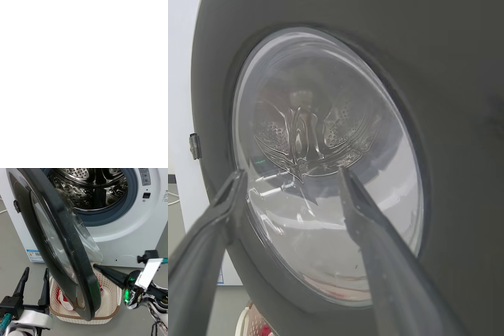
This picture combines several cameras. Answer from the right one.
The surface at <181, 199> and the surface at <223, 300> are 328 mm apart.
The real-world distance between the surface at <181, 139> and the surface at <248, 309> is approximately 364 mm.
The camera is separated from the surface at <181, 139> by 400 mm.
